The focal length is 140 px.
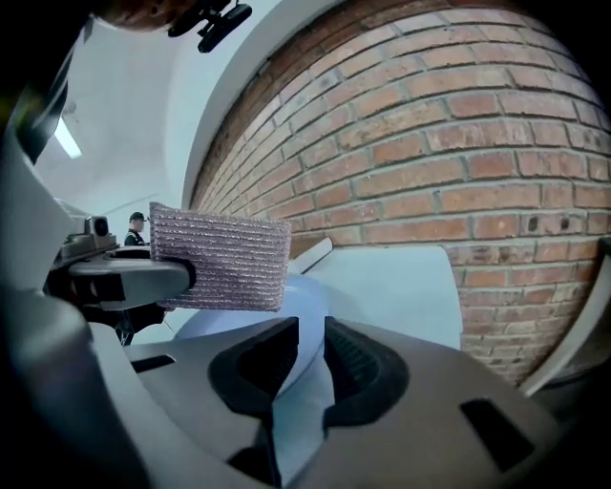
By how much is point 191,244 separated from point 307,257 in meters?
0.272

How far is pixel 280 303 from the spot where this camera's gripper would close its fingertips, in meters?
0.021

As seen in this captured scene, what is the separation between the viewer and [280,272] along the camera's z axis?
11.6 centimetres

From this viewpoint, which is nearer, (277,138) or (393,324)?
(393,324)

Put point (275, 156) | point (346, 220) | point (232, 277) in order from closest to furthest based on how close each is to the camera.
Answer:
point (232, 277)
point (346, 220)
point (275, 156)

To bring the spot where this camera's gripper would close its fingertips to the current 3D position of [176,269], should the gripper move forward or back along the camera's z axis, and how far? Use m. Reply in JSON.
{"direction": "back", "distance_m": 0.022}

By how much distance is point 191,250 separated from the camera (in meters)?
0.094

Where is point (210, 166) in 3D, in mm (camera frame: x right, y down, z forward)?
(-670, -535, 806)

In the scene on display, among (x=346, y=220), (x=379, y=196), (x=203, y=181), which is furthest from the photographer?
(x=203, y=181)

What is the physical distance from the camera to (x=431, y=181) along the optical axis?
0.222m

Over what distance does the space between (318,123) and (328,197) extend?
0.663ft

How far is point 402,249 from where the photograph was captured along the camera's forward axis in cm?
29.4

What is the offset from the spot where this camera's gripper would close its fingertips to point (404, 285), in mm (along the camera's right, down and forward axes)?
(153, 8, 85)

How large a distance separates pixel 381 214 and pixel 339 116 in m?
0.260

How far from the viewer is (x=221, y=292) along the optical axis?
0.348 ft

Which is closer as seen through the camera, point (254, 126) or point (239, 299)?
point (239, 299)

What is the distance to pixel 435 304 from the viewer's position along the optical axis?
0.443 ft

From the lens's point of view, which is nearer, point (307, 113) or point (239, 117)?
point (307, 113)

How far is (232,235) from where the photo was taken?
0.335ft

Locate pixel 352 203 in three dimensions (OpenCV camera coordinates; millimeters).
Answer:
(112, -103, 347)

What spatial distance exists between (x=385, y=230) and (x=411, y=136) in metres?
0.215

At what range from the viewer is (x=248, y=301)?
0.112m

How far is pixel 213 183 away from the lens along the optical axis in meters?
0.857

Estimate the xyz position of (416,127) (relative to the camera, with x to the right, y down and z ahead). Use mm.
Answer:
(212, -230, 195)

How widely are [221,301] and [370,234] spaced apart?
1.122ft

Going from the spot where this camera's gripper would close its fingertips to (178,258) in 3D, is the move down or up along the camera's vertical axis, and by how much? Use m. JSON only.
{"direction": "up", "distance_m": 0.042}

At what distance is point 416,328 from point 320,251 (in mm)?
287
